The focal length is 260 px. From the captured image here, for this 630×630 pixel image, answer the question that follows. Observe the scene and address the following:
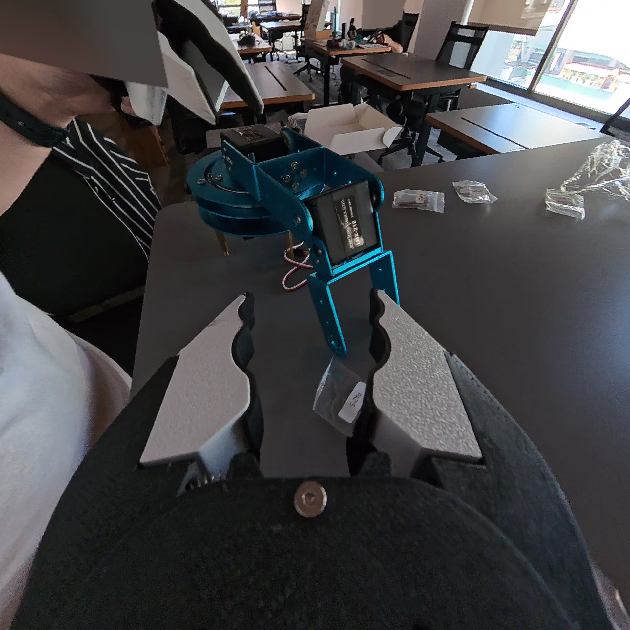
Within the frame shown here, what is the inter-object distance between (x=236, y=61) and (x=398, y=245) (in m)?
0.202

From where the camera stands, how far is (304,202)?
148 mm

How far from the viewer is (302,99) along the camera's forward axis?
1.796m

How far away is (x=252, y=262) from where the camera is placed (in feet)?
0.885

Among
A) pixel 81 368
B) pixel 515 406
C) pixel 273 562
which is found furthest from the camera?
pixel 81 368

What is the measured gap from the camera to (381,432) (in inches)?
2.76

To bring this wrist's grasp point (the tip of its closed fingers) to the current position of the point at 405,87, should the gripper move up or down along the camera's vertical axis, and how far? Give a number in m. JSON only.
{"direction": "up", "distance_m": 1.644}

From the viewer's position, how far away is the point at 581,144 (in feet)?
1.466

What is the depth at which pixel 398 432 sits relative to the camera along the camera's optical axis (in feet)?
0.217

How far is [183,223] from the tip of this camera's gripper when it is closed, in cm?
24.3

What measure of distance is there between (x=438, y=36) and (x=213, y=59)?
5525mm

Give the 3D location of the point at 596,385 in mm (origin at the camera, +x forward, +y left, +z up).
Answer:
(183, -195, -49)

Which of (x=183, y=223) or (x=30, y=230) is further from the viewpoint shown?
(x=30, y=230)

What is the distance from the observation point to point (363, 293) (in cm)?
24.2

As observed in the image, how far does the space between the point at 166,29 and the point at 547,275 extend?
1.221 feet

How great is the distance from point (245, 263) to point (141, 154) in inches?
135.91

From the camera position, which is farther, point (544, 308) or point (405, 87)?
point (405, 87)

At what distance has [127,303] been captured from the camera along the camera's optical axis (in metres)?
1.037

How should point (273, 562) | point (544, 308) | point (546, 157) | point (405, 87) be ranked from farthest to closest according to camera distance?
1. point (405, 87)
2. point (546, 157)
3. point (544, 308)
4. point (273, 562)

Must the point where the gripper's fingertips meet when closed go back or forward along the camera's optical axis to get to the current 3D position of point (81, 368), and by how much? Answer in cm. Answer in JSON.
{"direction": "forward", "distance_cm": 5.2}

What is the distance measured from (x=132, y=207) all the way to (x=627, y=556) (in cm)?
121.4

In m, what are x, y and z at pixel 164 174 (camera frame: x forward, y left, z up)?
(2.750, 1.569, 1.463)

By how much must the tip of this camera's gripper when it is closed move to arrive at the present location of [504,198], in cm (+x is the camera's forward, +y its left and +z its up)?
(18.7, -24.6, 13.7)

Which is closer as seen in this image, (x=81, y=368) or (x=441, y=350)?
(x=441, y=350)

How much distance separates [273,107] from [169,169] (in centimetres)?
163.3

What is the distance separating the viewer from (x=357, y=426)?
16.8 centimetres

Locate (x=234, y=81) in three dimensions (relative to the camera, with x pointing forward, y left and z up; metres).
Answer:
(0.189, 0.058, 0.167)
